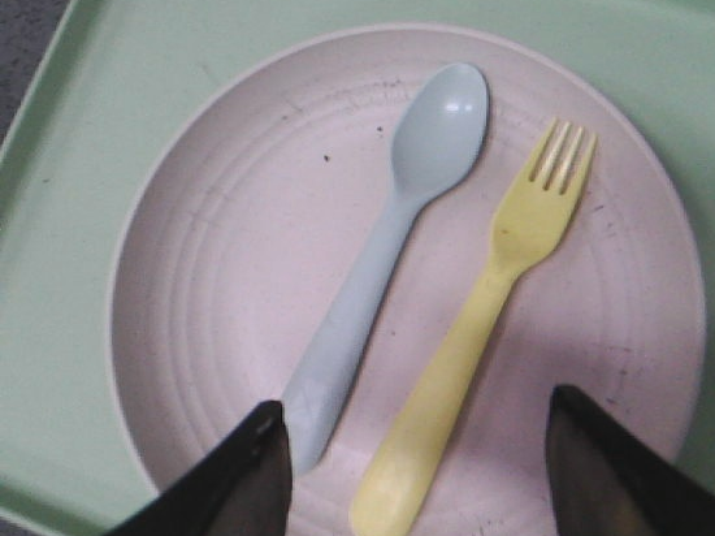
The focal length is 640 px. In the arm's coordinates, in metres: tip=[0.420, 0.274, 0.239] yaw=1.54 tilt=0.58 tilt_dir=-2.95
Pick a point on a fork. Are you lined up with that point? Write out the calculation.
Fork: pixel (467, 361)
Going straight down, the gripper lands at: (471, 421)
Gap right in the image ≈ 0.000 m
Gap up in the image ≈ 0.020 m
Image right, in the arm's axes = (cos(yaw), sin(yaw)) = (cos(1.54), sin(1.54)) = (0.031, 1.000)
Image up, in the arm's axes = (-sin(yaw), cos(yaw)) = (-1.000, 0.031)
Move = gap right × image right + gap up × image up = 0.000 × (0.031, 1.000) + 0.020 × (-1.000, 0.031) = (-0.020, 0.001) m
New position = tip + move = (0.420, 0.274) + (-0.020, 0.001) = (0.400, 0.275) m
Length of the move = √((-0.020)² + 0.001²) = 0.02002 m
Lined up (within 0.02 m)? 0.02002 ≥ 0.02, so no
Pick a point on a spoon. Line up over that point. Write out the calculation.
Spoon: pixel (377, 268)
Going straight down, the gripper lands at: (471, 421)
Gap right in the image ≈ -0.031 m
Gap up in the image ≈ 0.053 m
Image right, in the arm's axes = (cos(yaw), sin(yaw)) = (cos(1.54), sin(1.54)) = (0.031, 1.000)
Image up, in the arm's axes = (-sin(yaw), cos(yaw)) = (-1.000, 0.031)
Move = gap right × image right + gap up × image up = -0.031 × (0.031, 1.000) + 0.053 × (-1.000, 0.031) = (-0.054, -0.029) m
New position = tip + move = (0.420, 0.274) + (-0.054, -0.029) = (0.366, 0.245) m
Length of the move = √((-0.054)² + (-0.029)²) = 0.061 m
Lined up to begin with (within 0.02 m)? 0.061 ≥ 0.02, so no
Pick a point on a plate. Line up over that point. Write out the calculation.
Plate: pixel (208, 295)
Going straight down, the gripper lands at: (471, 421)
Gap right in the image ≈ -0.093 m
Gap up in the image ≈ 0.046 m
Image right, in the arm's axes = (cos(yaw), sin(yaw)) = (cos(1.54), sin(1.54)) = (0.031, 1.000)
Image up, in the arm's axes = (-sin(yaw), cos(yaw)) = (-1.000, 0.031)
Move = gap right × image right + gap up × image up = -0.093 × (0.031, 1.000) + 0.046 × (-1.000, 0.031) = (-0.049, -0.092) m
New position = tip + move = (0.420, 0.274) + (-0.049, -0.092) = (0.371, 0.182) m
Length of the move = √((-0.049)² + (-0.092)²) = 0.104 m
Lined up to begin with (within 0.02 m)? 0.104 ≥ 0.02, so no
